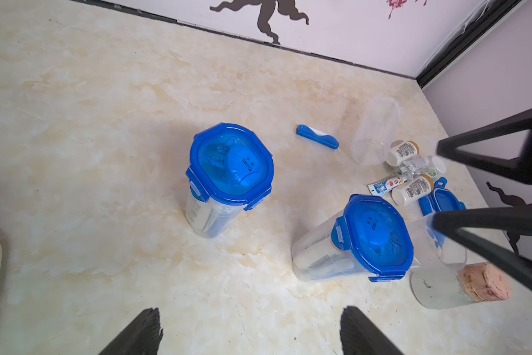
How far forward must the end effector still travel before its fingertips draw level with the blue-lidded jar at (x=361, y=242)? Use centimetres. 12.7
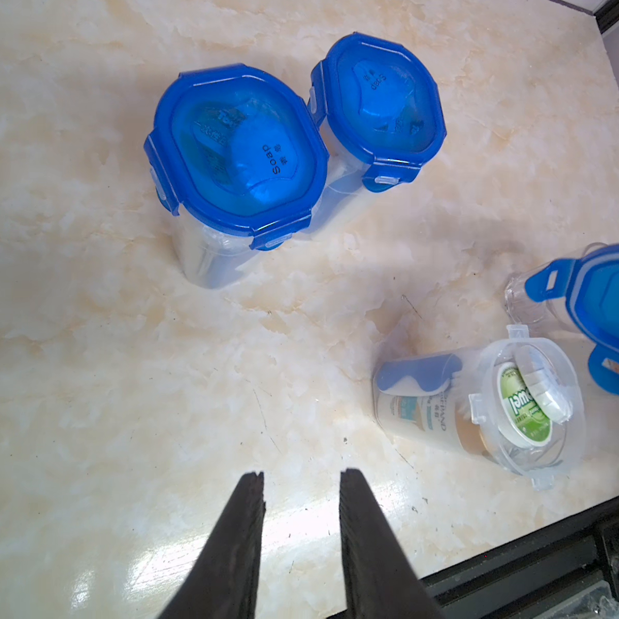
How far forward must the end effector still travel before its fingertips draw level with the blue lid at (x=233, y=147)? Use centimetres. 11.4
